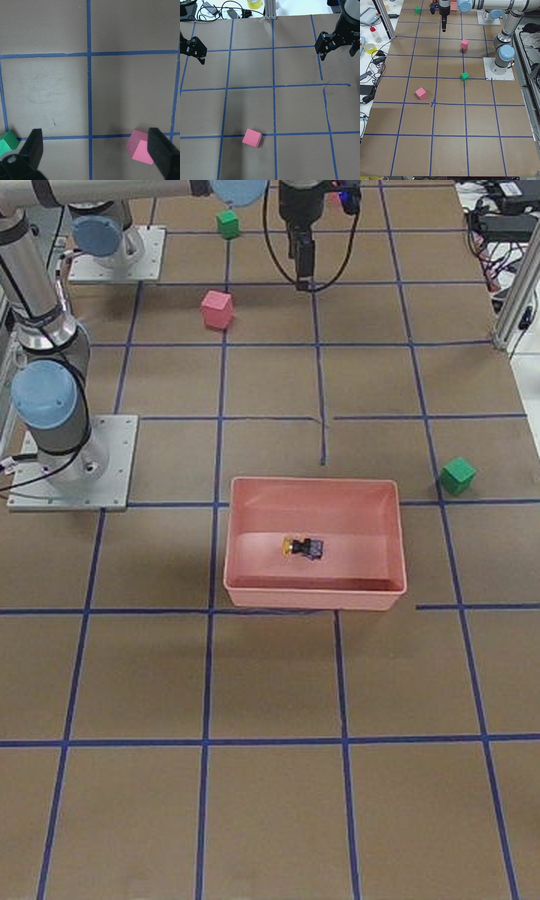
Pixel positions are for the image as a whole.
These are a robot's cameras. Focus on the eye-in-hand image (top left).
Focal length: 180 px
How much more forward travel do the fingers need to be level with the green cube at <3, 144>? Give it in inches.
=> Roughly 10.6 in ahead of the tips.
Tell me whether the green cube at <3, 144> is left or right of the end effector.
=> Confirmed: left.
